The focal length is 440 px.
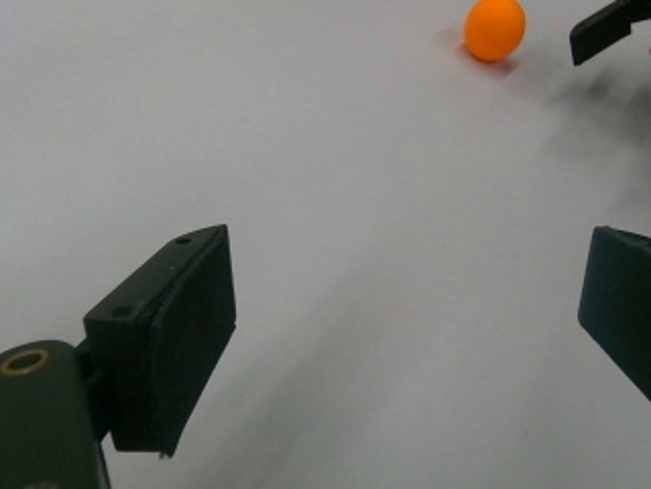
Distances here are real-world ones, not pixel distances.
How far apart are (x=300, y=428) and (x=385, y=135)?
0.155 metres

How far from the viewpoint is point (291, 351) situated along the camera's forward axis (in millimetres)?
160

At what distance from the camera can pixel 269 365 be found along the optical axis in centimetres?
15.6

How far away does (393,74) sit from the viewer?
0.270 meters

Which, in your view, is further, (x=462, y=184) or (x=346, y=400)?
(x=462, y=184)

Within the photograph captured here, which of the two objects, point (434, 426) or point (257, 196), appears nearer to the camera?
point (434, 426)

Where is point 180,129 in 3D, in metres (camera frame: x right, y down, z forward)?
(-0.068, -0.055, 0.214)

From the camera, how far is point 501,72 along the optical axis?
0.963ft

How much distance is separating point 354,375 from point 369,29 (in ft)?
0.782

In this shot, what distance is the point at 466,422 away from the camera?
15.3 cm

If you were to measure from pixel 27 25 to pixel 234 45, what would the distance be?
0.104 meters

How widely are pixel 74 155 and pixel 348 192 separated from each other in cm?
12.0

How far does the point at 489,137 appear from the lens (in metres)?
0.250

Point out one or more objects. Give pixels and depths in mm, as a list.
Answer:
- ball [493,29]: 273 mm

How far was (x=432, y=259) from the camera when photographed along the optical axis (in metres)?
0.193

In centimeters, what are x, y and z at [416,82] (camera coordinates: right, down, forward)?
(5.7, -10.1, 26.9)

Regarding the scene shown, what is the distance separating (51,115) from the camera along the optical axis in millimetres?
207

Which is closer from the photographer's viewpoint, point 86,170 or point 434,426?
point 434,426
